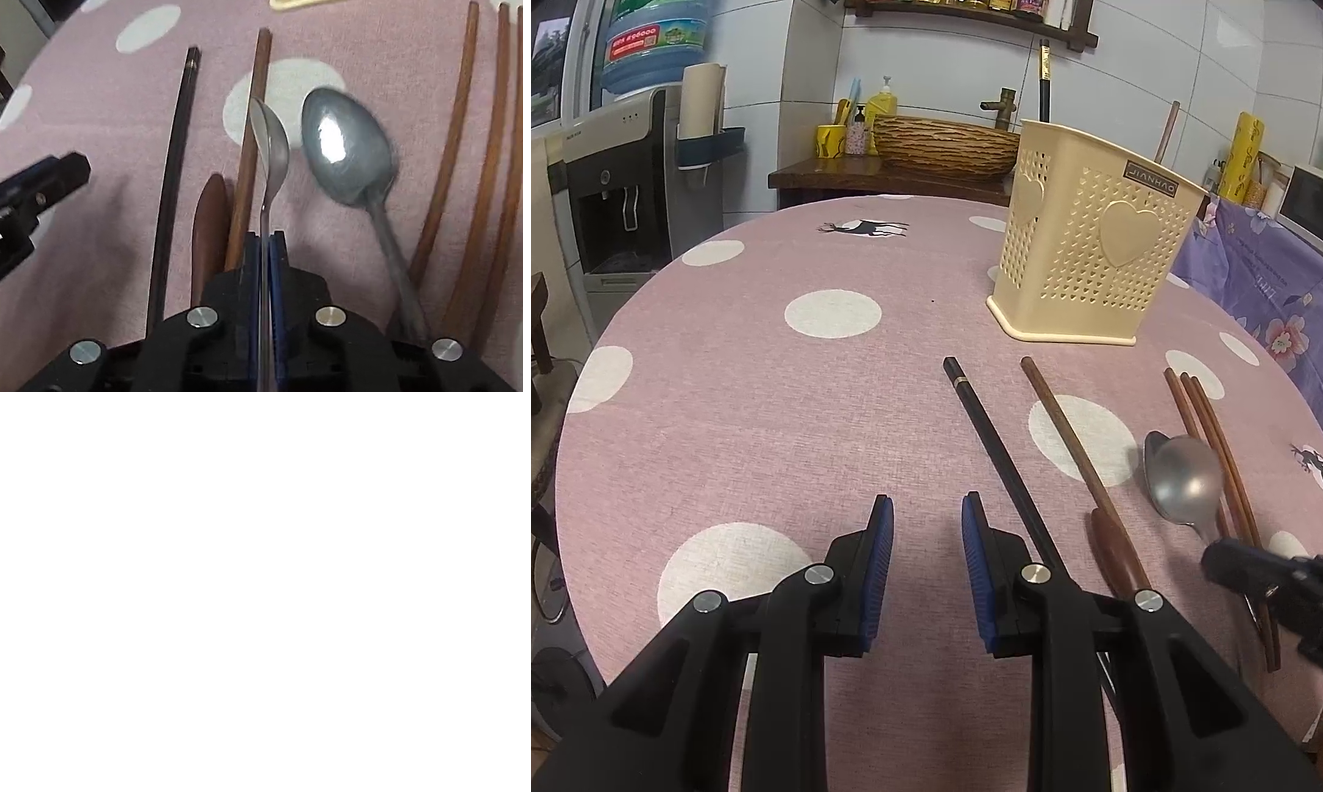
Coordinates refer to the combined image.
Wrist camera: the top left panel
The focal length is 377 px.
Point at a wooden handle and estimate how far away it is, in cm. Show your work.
Location: (210, 218)
Edges: (191, 238), (228, 242)
Apparent size = sqrt((228 - 191)^2 + (242 - 238)^2) = 37 px
True size ≈ 1.5 cm
Depth = focal length * true size / apparent size = 377 * 1.5 / 37 = 15.3 cm
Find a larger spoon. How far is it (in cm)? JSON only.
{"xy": [345, 145], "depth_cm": 14.7}
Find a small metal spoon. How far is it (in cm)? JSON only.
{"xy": [272, 145], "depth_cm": 14.6}
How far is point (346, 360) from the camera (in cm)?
6.3
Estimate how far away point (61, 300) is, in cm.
16.9
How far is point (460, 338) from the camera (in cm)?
10.3
